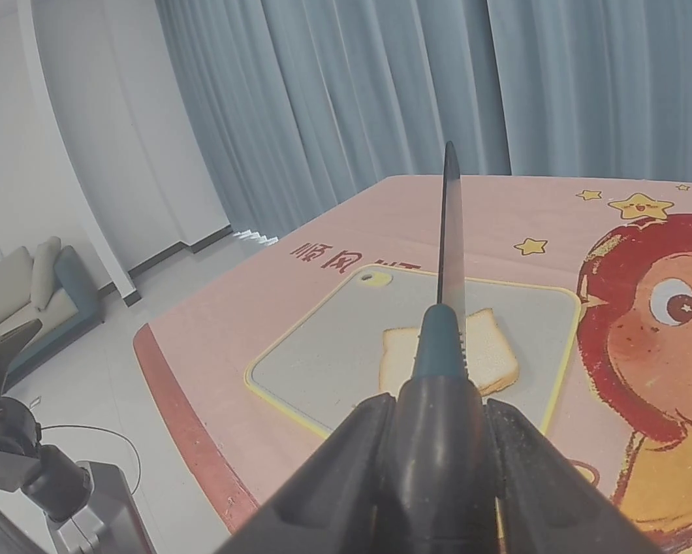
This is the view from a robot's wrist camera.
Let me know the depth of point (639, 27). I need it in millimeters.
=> 468 mm
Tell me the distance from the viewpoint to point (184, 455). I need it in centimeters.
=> 26.5 cm
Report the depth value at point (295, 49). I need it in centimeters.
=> 143.5 cm
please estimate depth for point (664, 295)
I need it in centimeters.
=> 20.1 cm
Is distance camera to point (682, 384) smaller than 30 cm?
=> yes
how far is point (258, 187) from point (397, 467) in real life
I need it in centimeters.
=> 259.7 cm
